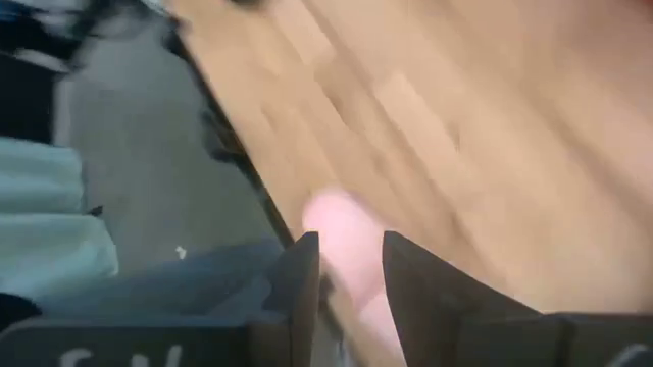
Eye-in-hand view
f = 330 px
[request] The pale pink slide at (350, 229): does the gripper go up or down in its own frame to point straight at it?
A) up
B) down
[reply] B
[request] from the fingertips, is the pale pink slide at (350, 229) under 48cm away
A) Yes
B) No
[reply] A
